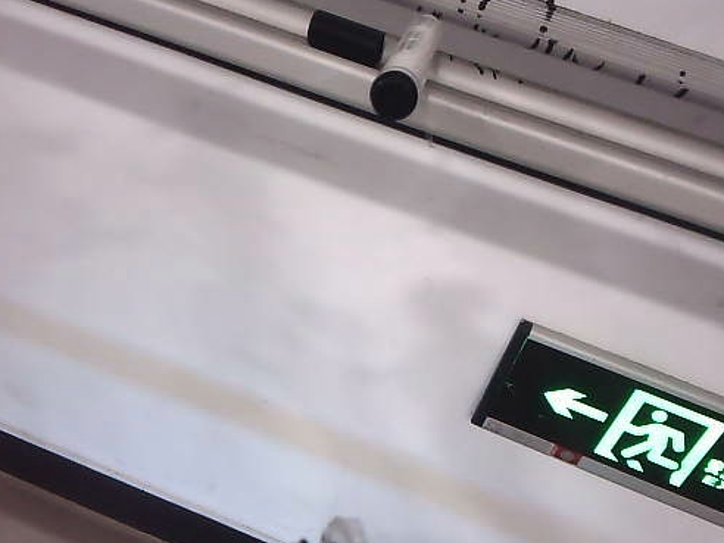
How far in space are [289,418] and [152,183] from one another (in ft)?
0.971

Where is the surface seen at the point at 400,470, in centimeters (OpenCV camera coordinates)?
(4.3, 22.1, 73.4)

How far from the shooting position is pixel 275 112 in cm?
52.6

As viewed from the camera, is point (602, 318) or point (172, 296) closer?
point (602, 318)

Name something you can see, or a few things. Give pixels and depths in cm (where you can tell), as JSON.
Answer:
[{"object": "short black cylinder", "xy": [345, 37], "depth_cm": 29.4}, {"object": "marker", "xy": [406, 66]}]

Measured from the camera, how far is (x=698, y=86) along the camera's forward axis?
291 mm

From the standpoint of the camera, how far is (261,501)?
849 mm

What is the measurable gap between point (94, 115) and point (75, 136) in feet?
0.108

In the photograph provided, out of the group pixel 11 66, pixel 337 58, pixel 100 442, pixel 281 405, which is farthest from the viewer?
pixel 100 442

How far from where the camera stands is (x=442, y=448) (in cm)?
69.4

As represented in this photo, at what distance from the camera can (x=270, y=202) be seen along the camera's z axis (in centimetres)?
57.6

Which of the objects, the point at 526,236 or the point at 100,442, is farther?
the point at 100,442

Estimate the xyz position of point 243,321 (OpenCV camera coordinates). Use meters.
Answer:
(-0.119, 0.050, 0.669)

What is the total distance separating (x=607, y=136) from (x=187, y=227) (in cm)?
42.0

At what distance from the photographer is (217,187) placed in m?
0.583

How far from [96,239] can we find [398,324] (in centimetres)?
30.6

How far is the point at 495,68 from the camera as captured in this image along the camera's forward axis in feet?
1.007

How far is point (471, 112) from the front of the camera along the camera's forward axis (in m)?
0.268
